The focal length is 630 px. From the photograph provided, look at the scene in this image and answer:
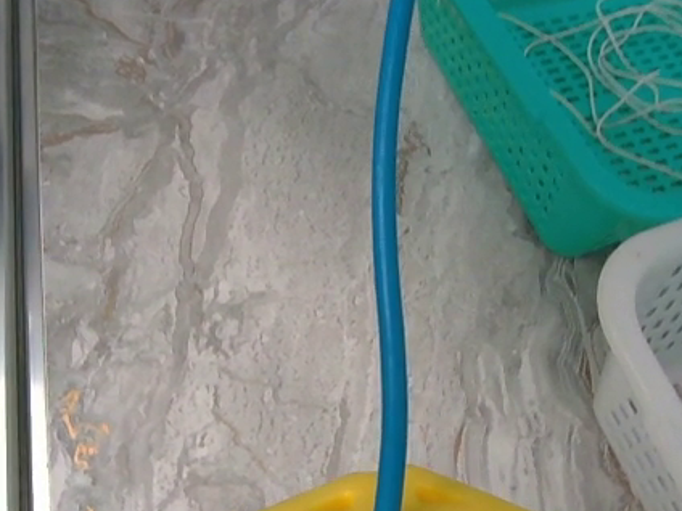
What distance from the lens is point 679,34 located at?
0.452 meters

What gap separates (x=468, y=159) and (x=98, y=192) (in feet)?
0.701

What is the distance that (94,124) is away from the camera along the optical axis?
14.55 inches

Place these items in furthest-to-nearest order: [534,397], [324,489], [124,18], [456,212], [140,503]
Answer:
[124,18] > [456,212] > [534,397] > [140,503] > [324,489]

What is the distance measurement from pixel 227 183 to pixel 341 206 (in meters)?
0.065

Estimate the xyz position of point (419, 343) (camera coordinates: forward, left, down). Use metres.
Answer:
(0.319, -0.040, 0.045)

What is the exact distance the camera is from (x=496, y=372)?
1.033ft

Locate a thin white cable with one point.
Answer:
(655, 69)

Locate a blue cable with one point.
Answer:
[386, 246]

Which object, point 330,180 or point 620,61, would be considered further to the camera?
point 620,61

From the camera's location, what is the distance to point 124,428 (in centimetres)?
28.6

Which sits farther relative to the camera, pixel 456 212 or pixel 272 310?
pixel 456 212

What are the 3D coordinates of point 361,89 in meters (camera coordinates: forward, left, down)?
(0.403, -0.013, -0.106)

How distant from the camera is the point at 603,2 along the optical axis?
0.463 m

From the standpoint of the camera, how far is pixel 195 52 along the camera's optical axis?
405 millimetres

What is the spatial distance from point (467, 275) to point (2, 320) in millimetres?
234

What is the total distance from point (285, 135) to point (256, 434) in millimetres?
178

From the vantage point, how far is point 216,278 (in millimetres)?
328

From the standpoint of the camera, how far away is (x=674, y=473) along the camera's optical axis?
19.4cm
